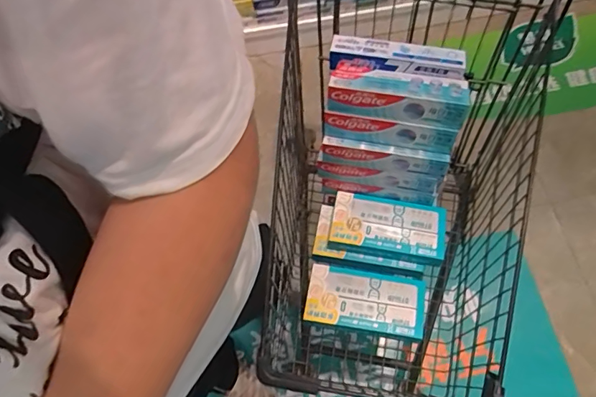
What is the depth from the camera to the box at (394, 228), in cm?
89.4
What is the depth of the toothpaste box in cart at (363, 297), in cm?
86.6
